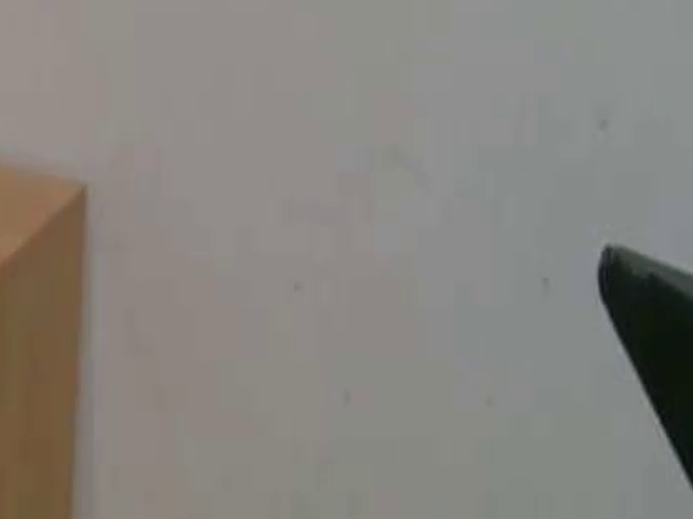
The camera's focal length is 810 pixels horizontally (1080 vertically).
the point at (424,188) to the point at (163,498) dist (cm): 29.7
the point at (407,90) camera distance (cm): 60.4
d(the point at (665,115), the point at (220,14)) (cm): 32.0
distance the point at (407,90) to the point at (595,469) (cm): 27.0
